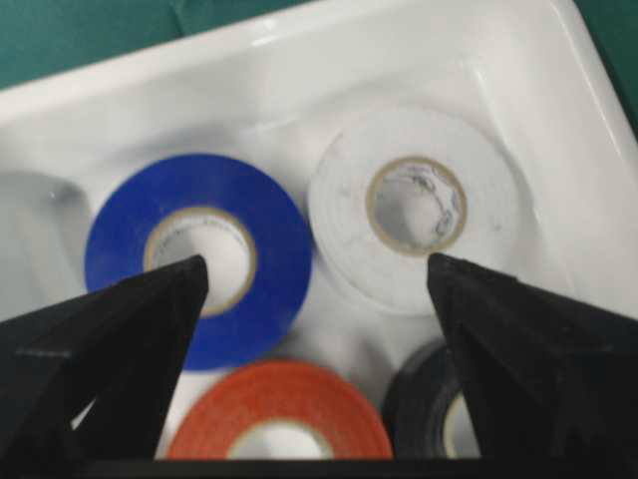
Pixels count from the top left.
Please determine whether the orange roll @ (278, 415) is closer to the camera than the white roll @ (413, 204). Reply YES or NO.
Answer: YES
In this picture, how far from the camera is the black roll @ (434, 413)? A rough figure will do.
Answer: The camera is separated from the black roll @ (434, 413) by 221 mm.
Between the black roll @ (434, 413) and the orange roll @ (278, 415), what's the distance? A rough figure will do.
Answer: The actual distance between the black roll @ (434, 413) and the orange roll @ (278, 415) is close to 54 mm.
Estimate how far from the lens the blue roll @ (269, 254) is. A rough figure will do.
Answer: The photo places the blue roll @ (269, 254) at a depth of 221 mm.
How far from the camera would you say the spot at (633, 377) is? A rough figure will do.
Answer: Looking through the camera, the spot at (633, 377) is about 81 mm away.
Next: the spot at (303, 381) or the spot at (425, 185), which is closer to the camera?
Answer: In the depth comparison of the spot at (303, 381) and the spot at (425, 185), the closer one is the spot at (303, 381).
